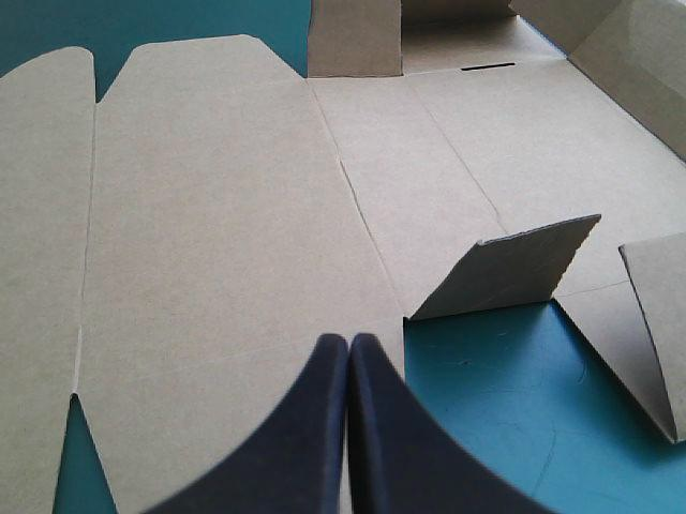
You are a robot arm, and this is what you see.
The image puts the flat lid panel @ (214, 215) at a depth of 377 mm.
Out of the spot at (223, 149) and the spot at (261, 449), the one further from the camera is the spot at (223, 149).
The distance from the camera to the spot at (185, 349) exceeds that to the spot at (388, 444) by 226 mm.
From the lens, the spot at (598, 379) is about 302 mm away.
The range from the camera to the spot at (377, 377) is 97 mm.
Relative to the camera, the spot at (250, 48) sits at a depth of 547 mm.
